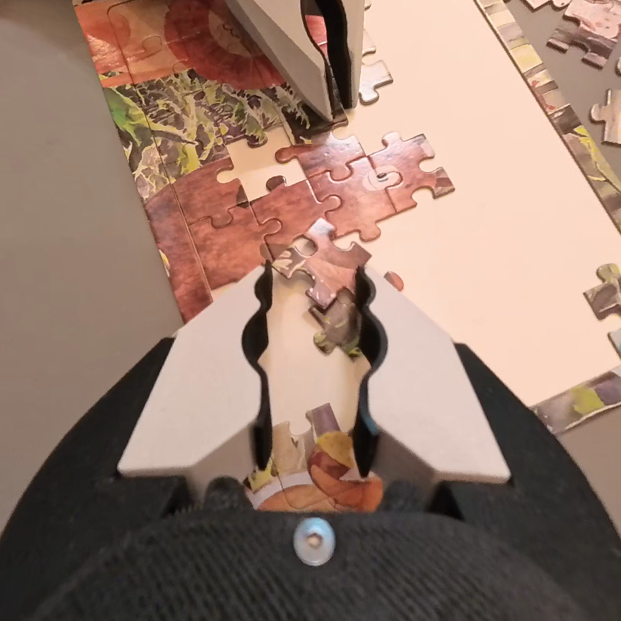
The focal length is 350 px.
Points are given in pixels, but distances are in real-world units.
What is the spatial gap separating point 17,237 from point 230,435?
0.171 metres

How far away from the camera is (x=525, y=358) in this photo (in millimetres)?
154

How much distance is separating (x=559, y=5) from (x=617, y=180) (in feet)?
0.345

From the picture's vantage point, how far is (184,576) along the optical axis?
0.048m

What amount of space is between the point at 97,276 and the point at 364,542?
0.164m

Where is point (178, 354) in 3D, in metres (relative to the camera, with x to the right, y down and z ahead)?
(-0.033, 0.011, 0.089)

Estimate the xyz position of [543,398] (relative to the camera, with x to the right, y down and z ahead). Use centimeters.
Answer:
(10.1, 3.8, 15.1)

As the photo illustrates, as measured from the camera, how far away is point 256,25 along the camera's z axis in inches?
5.42

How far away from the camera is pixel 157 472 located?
0.064 m

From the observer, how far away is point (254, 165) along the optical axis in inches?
6.82

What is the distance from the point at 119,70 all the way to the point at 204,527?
0.731 feet

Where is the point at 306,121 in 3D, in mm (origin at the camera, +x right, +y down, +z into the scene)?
(-2, -97, 176)

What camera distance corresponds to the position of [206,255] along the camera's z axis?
0.166 m

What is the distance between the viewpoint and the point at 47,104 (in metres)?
0.181

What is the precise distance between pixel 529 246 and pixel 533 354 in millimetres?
51

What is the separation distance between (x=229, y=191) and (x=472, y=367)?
0.137m

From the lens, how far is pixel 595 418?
149 mm

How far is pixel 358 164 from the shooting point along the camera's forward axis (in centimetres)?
17.1
